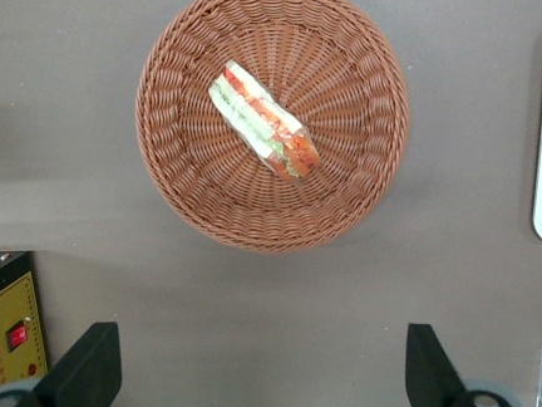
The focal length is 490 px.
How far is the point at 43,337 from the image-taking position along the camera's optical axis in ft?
2.159

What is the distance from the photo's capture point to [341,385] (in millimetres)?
653

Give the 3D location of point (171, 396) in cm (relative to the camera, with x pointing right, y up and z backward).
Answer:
(-13.2, -25.7, -67.5)

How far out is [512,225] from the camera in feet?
1.913

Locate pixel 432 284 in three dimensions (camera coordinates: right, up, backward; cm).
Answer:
(20.4, -10.2, -61.0)

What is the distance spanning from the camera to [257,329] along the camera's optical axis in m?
0.642

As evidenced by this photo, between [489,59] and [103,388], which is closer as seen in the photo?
[103,388]

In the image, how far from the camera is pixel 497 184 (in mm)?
572

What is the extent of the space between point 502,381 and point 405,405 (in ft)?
0.429

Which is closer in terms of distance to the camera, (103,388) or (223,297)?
(103,388)

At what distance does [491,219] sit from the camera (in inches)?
22.97

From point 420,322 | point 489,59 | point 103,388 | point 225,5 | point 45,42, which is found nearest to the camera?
point 103,388

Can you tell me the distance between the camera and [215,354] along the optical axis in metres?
0.655

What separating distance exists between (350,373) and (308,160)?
0.317 metres

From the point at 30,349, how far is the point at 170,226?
0.737 feet

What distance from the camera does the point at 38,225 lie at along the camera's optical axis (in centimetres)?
63.0

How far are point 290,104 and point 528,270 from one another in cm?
36.3

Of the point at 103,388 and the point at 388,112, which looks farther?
the point at 388,112

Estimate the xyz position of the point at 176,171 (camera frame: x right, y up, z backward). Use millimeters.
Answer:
(-107, 37, -561)

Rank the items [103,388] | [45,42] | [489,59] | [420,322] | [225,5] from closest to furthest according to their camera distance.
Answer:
[103,388] → [225,5] → [489,59] → [45,42] → [420,322]

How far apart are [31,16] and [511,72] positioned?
0.560 metres

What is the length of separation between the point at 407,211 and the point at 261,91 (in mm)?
237

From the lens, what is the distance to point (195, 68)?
0.552m
